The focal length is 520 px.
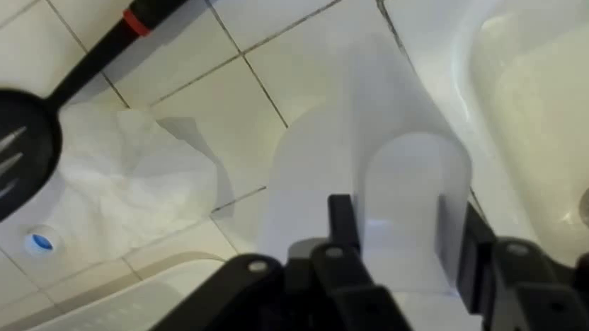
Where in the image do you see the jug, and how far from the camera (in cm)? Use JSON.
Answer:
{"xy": [409, 183], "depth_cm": 15.1}

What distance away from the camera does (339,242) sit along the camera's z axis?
0.429 ft

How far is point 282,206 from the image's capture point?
47.0 centimetres

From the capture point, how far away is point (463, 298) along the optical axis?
144mm

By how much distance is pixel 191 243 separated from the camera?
506mm

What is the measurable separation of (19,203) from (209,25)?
0.236m

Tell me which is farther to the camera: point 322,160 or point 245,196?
point 245,196

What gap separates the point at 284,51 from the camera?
400 millimetres

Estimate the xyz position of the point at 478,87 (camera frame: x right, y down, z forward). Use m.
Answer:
(0.208, -0.089, 0.583)

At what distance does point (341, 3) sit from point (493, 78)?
0.935ft

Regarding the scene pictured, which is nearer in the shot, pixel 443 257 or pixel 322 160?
pixel 443 257

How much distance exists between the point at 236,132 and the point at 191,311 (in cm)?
34.2

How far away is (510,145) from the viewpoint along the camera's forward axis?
2.034 ft

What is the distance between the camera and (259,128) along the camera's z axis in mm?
435

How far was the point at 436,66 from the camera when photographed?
1.276ft

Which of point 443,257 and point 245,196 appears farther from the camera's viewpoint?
point 245,196

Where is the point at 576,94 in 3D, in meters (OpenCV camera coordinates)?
(0.324, -0.082, 0.589)
